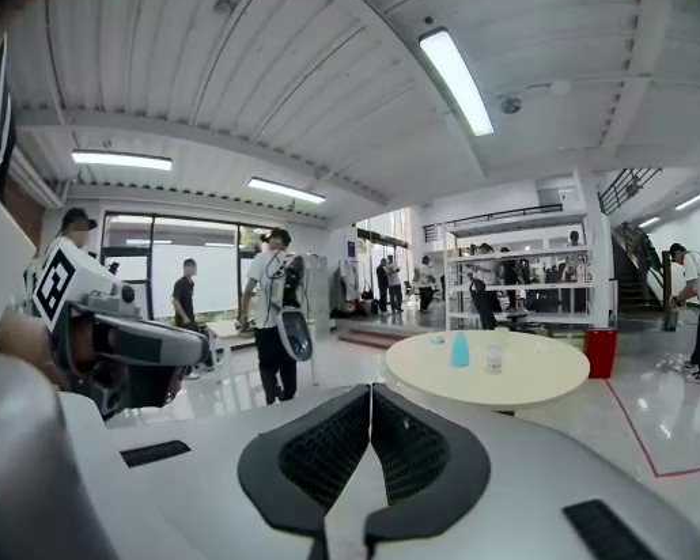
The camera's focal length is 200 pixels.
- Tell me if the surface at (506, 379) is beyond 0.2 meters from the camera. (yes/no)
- Yes.
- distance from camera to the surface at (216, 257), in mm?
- 3966 millimeters.
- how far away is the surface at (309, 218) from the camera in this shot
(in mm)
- 5018 millimeters.
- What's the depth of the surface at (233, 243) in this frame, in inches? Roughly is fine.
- 164 inches.
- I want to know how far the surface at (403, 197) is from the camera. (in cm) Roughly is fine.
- 376 centimeters.
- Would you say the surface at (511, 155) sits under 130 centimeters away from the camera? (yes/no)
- No.
